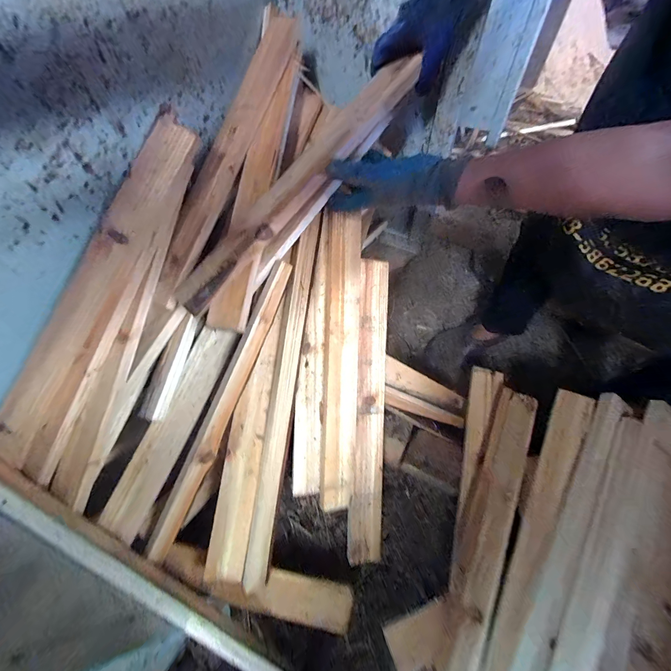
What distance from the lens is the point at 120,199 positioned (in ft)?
1.251

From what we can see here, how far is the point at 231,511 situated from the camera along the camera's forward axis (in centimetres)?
43.9

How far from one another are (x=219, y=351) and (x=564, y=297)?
0.768 meters

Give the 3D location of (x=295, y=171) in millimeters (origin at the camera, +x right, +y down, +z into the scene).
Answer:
(-54, -221, 411)

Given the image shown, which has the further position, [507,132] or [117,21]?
[507,132]

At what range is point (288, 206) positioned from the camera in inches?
15.53

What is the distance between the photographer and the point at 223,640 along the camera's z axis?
0.353 m

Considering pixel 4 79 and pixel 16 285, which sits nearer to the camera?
pixel 4 79

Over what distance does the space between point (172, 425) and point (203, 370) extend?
8.6 cm

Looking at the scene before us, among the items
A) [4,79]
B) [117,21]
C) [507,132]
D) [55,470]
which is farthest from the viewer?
[507,132]

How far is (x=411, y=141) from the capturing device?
0.564 meters

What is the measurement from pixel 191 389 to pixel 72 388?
14.2 centimetres

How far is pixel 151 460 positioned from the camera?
16.51 inches

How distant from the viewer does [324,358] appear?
0.479m

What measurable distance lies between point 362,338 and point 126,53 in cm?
47.4

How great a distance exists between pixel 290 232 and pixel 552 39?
2061 mm

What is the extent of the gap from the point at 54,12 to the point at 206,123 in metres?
0.203

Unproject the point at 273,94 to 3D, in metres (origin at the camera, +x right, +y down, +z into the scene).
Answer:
(-0.096, -0.372, 0.471)

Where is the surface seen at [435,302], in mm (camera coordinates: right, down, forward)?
(266, -89, 812)

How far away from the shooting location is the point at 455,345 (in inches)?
27.76

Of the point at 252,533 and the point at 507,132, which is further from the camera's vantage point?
the point at 507,132

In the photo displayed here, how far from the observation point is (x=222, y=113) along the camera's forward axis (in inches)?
19.98

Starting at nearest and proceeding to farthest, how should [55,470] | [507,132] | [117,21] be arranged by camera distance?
[117,21]
[55,470]
[507,132]
